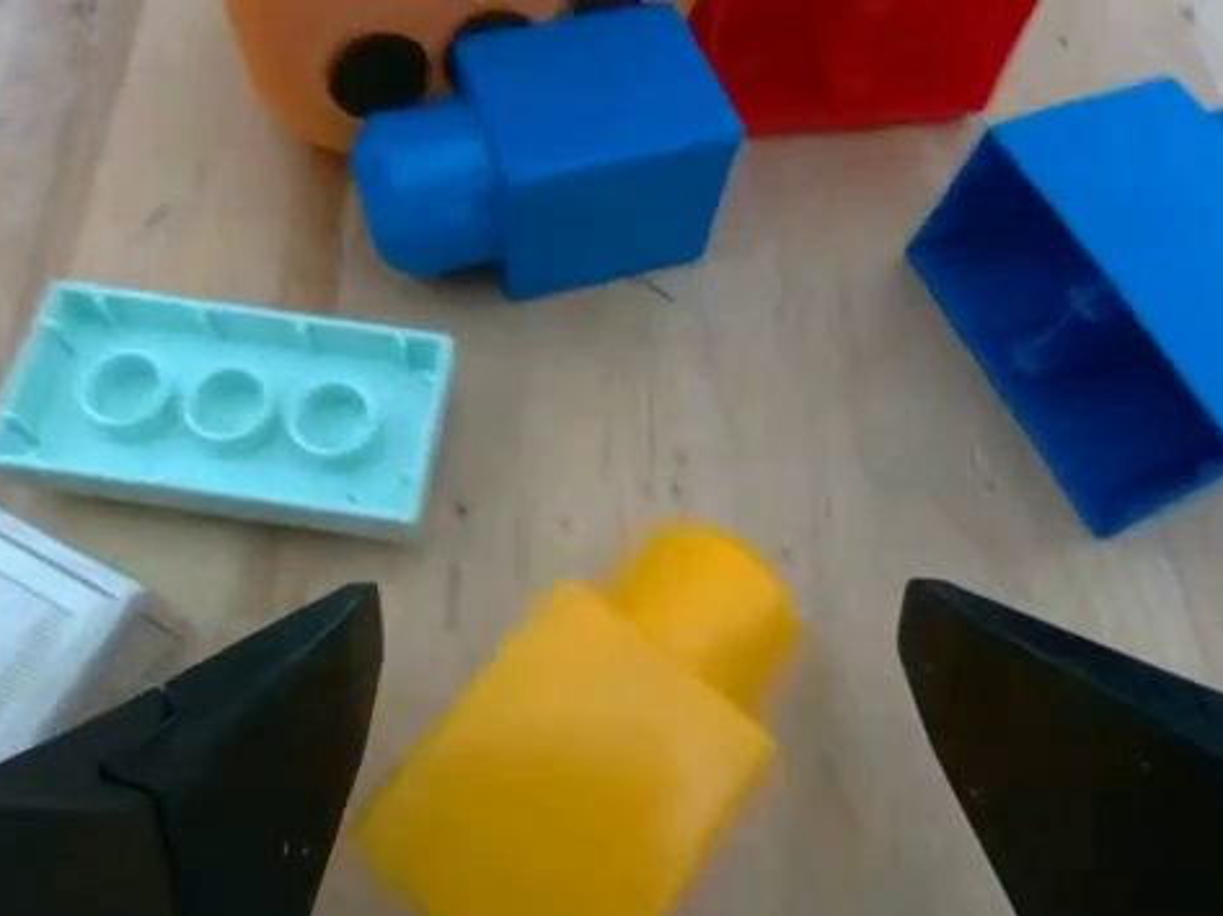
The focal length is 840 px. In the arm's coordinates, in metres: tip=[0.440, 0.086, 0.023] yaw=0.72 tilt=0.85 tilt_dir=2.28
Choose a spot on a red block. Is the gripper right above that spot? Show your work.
Red block: pixel (826, 63)
Spot straight below the gripper: (637, 610)
Error right in the picture ≈ 0.040 m
Error up in the picture ≈ 0.108 m
Picture right, in the arm's axes = (cos(yaw), sin(yaw)) = (cos(0.72), sin(0.72)) = (0.752, 0.659)
Picture up, in the arm's axes = (-sin(yaw), cos(yaw)) = (-0.659, 0.752)
Move = error right · picture right + error up · picture up = 0.040 · (0.752, 0.659) + 0.108 · (-0.659, 0.752) = (-0.041, 0.108) m
New position = tip + move = (0.440, 0.086) + (-0.041, 0.108) = (0.399, 0.194) m
Distance to move = √((-0.041)² + 0.108²) = 0.116 m
Lined up (within 0.02 m)? 0.116 ≥ 0.02, so no
